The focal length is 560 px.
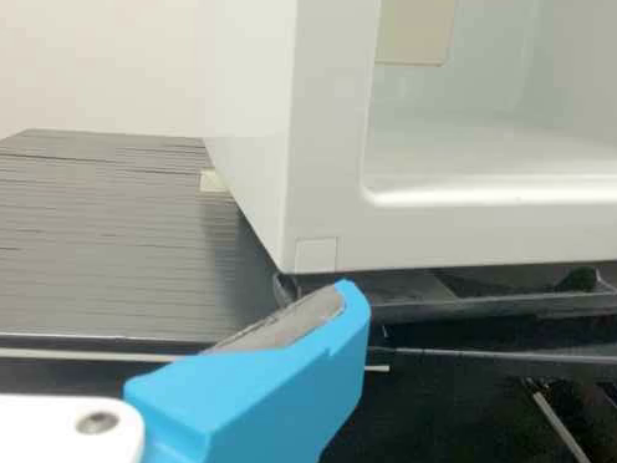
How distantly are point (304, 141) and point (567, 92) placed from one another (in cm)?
34.3

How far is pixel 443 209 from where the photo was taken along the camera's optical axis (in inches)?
10.37

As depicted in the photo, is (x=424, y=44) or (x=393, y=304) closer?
(x=393, y=304)

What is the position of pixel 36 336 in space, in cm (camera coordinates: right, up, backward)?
(-13.5, -5.2, -27.4)

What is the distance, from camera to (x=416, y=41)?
49.8 centimetres

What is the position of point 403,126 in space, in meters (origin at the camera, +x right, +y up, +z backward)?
(0.080, 0.089, -0.479)

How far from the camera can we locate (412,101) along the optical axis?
531 millimetres

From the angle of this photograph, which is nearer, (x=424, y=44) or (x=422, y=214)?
(x=422, y=214)

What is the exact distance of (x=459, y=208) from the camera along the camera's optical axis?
0.265 metres

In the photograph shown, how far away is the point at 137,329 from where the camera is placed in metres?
0.284

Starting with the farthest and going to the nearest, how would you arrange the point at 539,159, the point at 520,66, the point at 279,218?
the point at 520,66 → the point at 539,159 → the point at 279,218

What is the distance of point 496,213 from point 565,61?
286mm

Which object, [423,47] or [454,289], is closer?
[454,289]

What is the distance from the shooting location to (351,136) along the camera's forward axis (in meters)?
0.240

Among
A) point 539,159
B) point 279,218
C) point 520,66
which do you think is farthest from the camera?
point 520,66

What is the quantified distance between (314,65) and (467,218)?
0.103 m

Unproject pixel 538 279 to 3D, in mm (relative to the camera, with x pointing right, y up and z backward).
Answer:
(115, -24, -292)

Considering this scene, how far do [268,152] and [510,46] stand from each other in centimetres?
34.7

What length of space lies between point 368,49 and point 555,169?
182 mm

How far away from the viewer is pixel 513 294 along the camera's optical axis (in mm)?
287

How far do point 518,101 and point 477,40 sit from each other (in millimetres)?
73

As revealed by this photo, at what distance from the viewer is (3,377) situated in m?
0.275

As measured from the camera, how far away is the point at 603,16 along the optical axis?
448mm
